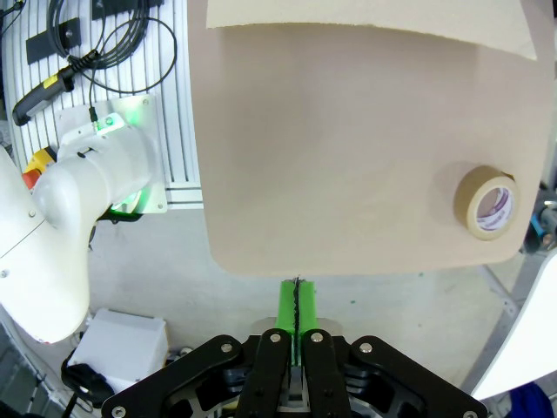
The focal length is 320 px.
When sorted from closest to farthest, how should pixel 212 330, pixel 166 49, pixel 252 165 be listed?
pixel 252 165 → pixel 166 49 → pixel 212 330

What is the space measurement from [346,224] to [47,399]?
397.5cm

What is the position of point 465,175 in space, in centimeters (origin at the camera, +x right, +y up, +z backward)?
(29.4, 6.4, -44.3)

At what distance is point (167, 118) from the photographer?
0.552 metres

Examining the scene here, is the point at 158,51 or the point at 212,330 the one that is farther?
the point at 212,330

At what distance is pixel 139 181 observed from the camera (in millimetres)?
544

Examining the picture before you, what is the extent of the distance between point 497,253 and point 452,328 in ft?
5.494

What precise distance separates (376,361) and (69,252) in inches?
13.97

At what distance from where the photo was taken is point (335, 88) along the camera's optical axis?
1.291 feet

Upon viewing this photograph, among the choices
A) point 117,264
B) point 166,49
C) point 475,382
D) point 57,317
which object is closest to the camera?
point 57,317

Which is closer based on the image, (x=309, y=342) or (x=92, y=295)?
(x=309, y=342)

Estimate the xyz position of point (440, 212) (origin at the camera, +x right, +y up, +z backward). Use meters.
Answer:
(0.262, 0.005, -0.471)

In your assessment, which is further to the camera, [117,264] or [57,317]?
[117,264]

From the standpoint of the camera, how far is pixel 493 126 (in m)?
0.405

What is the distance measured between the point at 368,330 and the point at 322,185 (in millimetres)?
1628

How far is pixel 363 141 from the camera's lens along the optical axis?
0.425 meters

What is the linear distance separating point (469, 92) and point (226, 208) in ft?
1.335

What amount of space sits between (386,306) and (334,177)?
1510 mm

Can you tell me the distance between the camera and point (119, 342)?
5.116ft

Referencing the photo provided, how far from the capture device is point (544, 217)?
96.2cm

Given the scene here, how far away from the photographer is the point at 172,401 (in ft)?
0.264

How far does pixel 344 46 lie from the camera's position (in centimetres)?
36.8

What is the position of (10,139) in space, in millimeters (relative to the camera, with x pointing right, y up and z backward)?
(-655, 185, -551)
